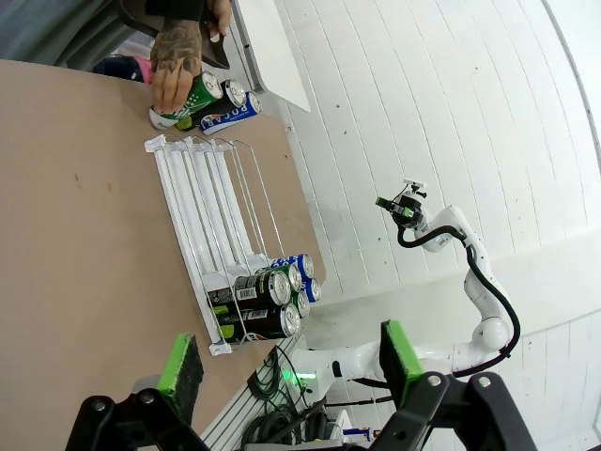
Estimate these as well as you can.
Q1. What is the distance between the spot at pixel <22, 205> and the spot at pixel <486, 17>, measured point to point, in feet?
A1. around 7.7 ft

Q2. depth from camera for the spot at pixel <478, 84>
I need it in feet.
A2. around 5.6 ft

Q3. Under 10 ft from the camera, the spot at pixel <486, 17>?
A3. yes

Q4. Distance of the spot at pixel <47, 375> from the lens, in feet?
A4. around 0.9 ft

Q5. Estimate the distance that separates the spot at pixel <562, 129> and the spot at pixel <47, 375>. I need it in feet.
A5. around 8.0 ft

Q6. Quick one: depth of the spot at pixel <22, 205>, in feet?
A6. around 1.0 ft

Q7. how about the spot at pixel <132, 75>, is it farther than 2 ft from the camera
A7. yes

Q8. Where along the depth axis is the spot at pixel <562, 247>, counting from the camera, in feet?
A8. around 5.6 ft

